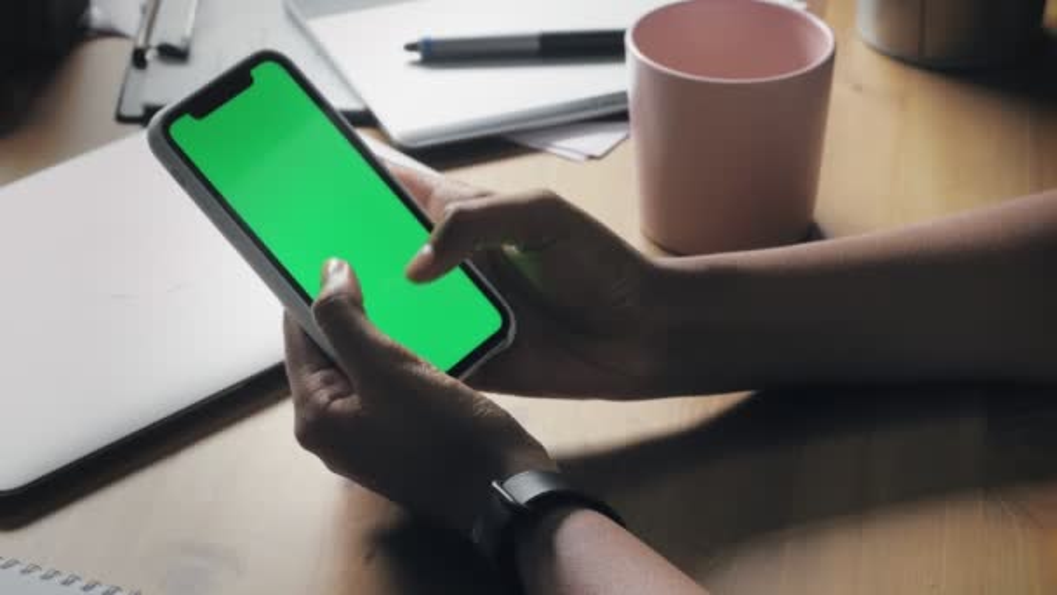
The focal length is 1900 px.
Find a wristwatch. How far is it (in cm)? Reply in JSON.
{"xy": [524, 512], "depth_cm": 63.8}
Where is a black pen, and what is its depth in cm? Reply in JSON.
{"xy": [520, 46], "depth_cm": 89.9}
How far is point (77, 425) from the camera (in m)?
0.699
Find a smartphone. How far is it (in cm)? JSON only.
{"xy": [319, 211], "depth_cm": 68.9}
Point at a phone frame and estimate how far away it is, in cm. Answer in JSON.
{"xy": [245, 232], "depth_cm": 66.5}
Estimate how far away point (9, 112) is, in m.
0.910
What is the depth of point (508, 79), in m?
0.887
